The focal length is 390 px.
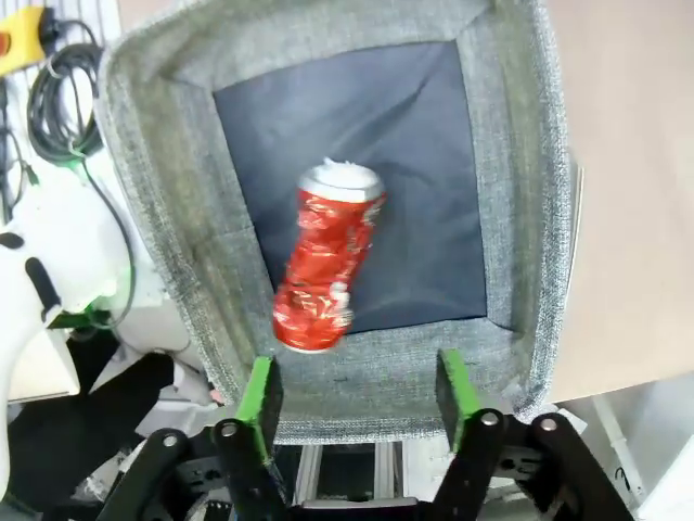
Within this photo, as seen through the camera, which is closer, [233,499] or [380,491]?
[233,499]

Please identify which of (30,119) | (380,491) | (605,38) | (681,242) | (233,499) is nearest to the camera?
(233,499)

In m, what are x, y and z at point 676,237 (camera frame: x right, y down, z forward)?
(0.287, -0.027, 0.257)

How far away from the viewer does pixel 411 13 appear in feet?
0.651

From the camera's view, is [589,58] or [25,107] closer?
[589,58]

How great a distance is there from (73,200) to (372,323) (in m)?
0.370

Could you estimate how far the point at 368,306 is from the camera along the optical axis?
0.993 feet

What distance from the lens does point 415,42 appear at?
0.696ft

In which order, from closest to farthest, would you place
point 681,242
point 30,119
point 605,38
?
point 605,38 → point 681,242 → point 30,119

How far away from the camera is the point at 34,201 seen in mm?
397

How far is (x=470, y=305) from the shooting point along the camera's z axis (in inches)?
11.50

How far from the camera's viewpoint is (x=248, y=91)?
0.235 metres

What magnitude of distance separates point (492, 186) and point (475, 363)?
5.53 inches

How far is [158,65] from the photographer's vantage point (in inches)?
7.67

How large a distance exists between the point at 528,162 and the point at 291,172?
0.153m

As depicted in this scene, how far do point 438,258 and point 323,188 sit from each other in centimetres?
10.4

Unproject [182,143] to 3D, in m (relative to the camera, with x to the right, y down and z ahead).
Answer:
(-0.111, -0.084, 0.242)

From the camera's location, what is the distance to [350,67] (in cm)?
22.4

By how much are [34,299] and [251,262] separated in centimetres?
23.5

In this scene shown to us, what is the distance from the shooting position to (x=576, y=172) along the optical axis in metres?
0.245

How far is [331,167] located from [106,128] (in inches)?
5.24

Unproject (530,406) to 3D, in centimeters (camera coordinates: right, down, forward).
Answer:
(12.6, 9.5, 23.9)

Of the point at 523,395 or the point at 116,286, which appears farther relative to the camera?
the point at 116,286
